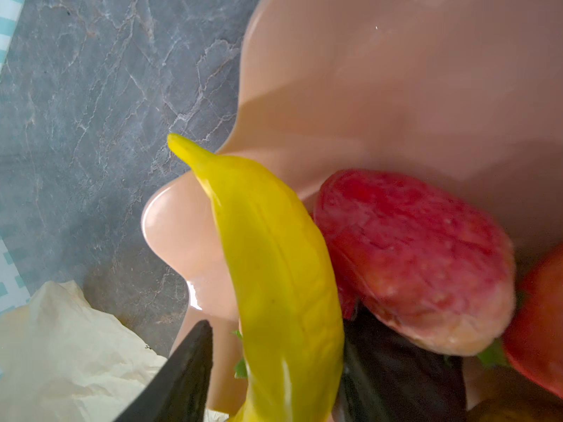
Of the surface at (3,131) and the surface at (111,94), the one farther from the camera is the surface at (3,131).
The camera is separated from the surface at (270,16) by 61 millimeters.
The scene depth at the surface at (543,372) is 69 millimeters.
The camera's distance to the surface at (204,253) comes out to 128 millimeters.
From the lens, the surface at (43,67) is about 242 millimeters away.
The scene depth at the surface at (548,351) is 67 millimeters.
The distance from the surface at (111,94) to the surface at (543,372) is 297 millimeters.
